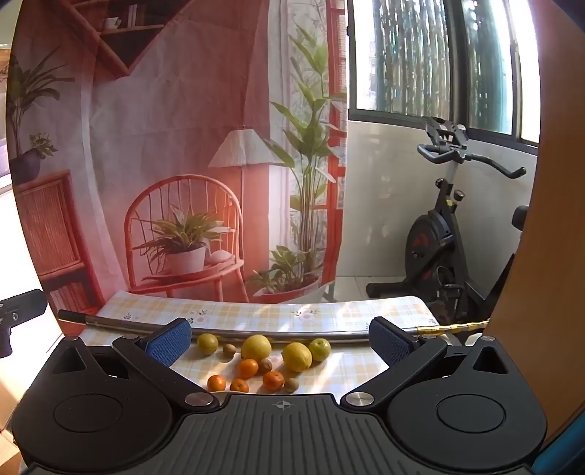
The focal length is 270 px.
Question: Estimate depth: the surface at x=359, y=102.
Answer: 139.6 centimetres

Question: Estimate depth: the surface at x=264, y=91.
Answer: 78.2 centimetres

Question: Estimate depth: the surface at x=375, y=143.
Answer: 136.9 centimetres

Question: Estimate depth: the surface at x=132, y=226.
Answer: 73.5 centimetres

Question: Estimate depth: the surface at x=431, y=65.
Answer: 124.7 centimetres

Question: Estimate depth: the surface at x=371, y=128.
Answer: 133.9 centimetres

